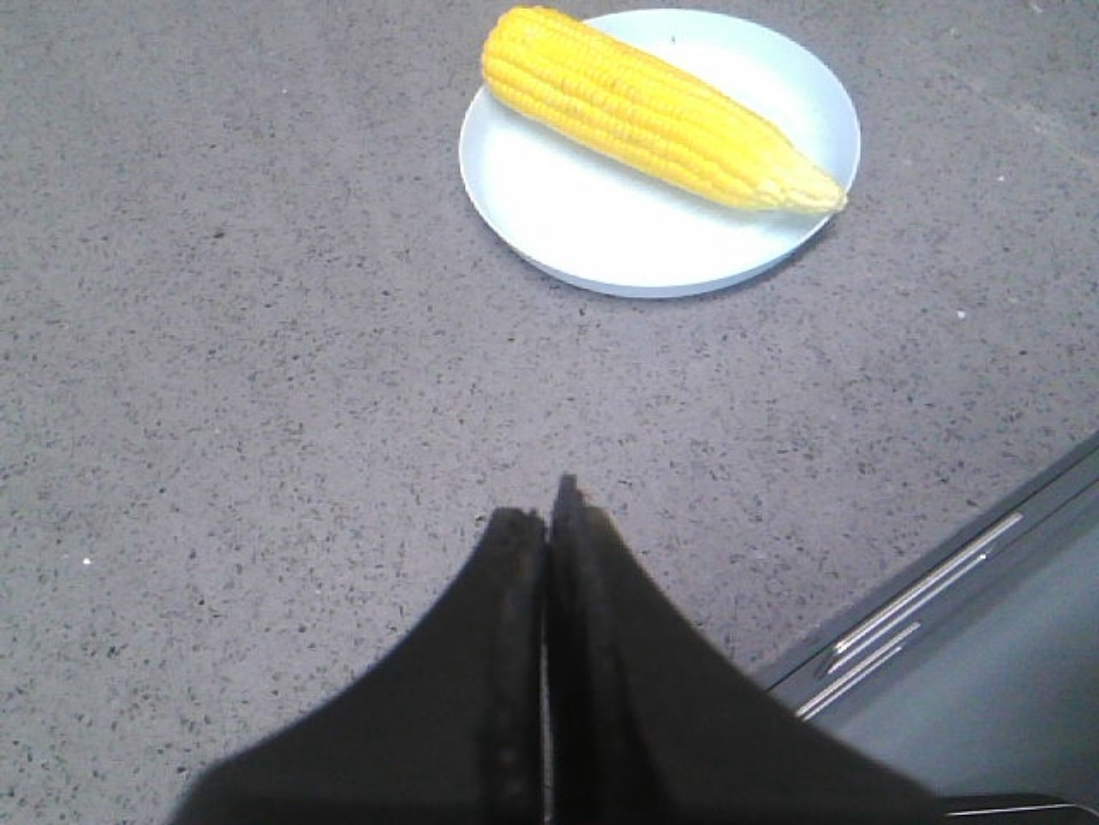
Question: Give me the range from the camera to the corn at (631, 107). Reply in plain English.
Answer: Seen from the camera, the corn at (631, 107) lies at a depth of 362 mm.

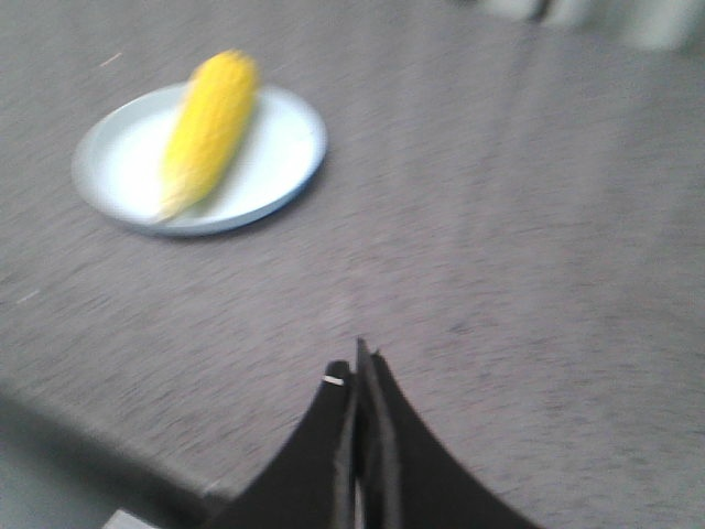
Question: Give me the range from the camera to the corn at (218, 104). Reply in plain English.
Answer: Seen from the camera, the corn at (218, 104) lies at a depth of 434 mm.

